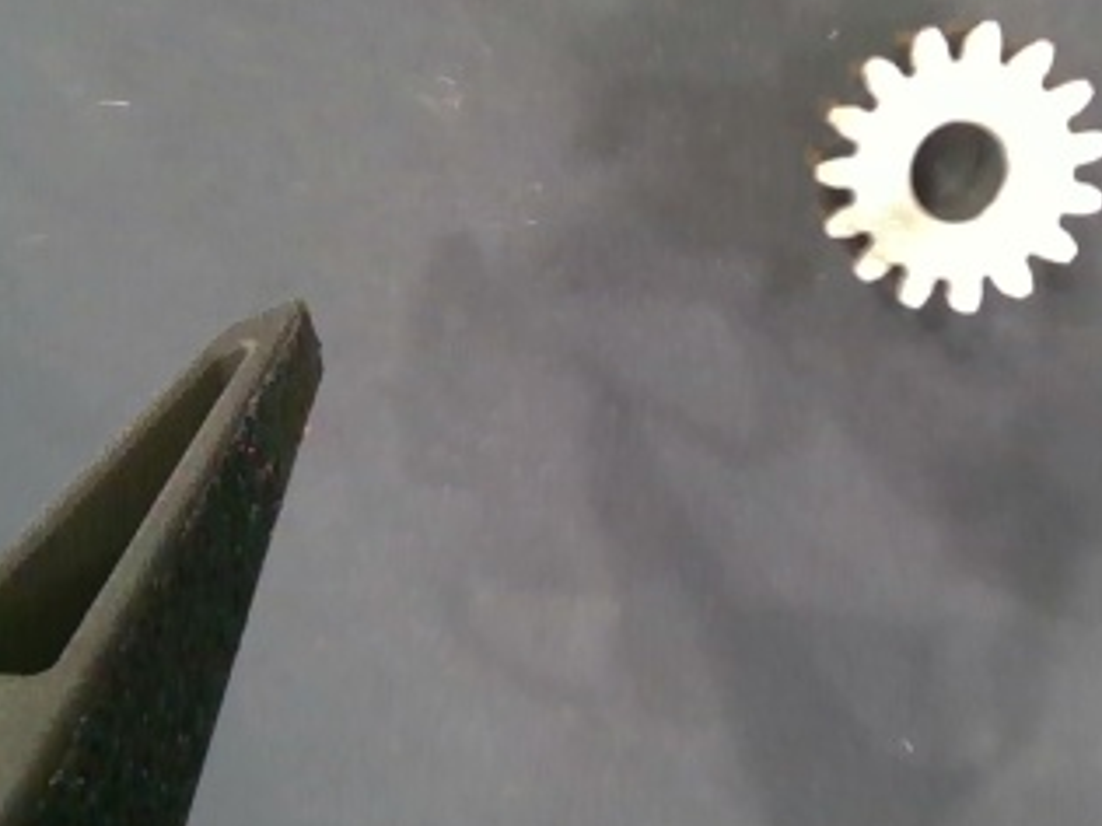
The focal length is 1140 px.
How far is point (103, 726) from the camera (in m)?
0.08
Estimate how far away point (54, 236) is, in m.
0.20
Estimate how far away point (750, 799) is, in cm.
23.1
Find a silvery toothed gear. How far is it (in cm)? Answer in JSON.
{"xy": [981, 89], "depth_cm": 16.5}
